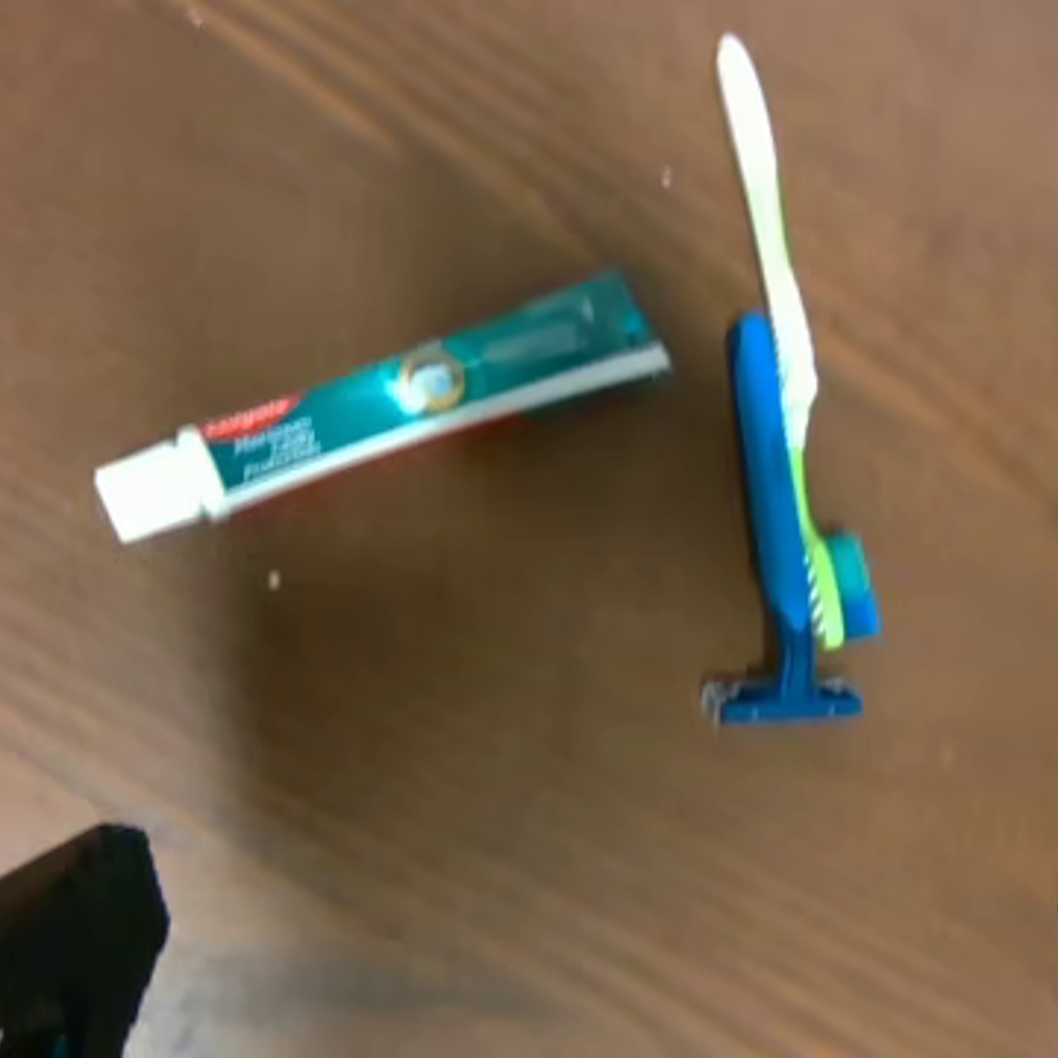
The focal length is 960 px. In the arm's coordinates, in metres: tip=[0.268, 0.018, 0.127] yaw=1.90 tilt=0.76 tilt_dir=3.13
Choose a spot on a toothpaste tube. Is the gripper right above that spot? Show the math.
Toothpaste tube: pixel (571, 348)
Going straight down, the gripper lands at: (401, 814)
Gap right in the picture ≈ 0.035 m
Gap up in the picture ≈ 0.117 m
Picture right, in the arm's axes = (cos(yaw), sin(yaw)) = (cos(1.90), sin(1.90)) = (-0.323, 0.946)
Picture up, in the arm's axes = (-sin(yaw), cos(yaw)) = (-0.946, -0.323)
Move = gap right × picture right + gap up × picture up = 0.035 × (-0.323, 0.946) + 0.117 × (-0.946, -0.323) = (-0.122, -0.005) m
Goal = tip + move = (0.268, 0.018) + (-0.122, -0.005) = (0.146, 0.013) m
Length of the move = √((-0.122)² + (-0.005)²) = 0.122 m
Lined up (within 0.02 m)? 0.122 ≥ 0.02, so no
